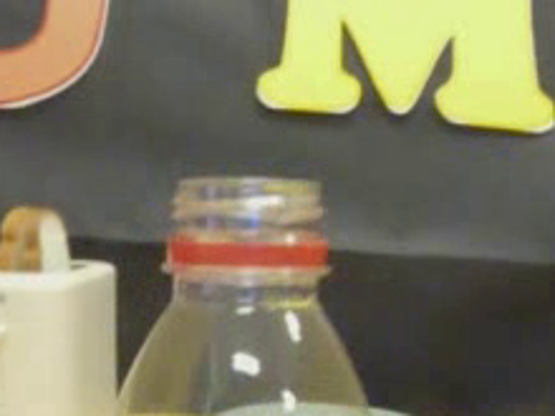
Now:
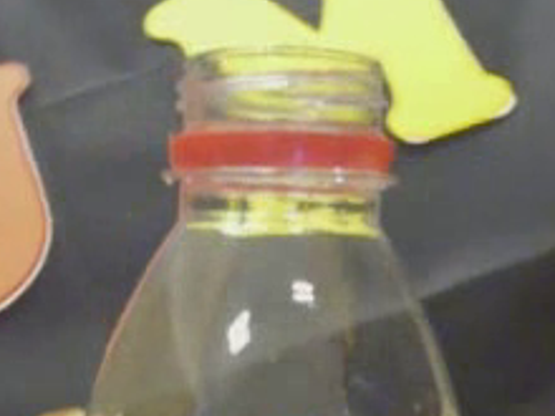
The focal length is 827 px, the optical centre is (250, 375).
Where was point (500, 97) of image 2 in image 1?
[542, 116]
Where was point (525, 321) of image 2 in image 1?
[479, 312]
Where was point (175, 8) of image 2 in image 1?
out of view
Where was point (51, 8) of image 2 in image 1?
out of view
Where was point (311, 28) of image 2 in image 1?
out of view
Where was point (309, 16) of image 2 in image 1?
out of view
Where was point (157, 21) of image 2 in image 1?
out of view
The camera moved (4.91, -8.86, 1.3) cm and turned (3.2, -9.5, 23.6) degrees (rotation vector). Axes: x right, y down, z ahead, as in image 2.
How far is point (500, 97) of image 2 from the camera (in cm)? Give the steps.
In image 1: (542, 116)
Lens distortion: too large to triangulate
Depth ≈ 81.7 cm
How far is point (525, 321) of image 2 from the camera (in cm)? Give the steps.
In image 1: (479, 312)
Lens distortion: too large to triangulate
Depth ≈ 81.5 cm
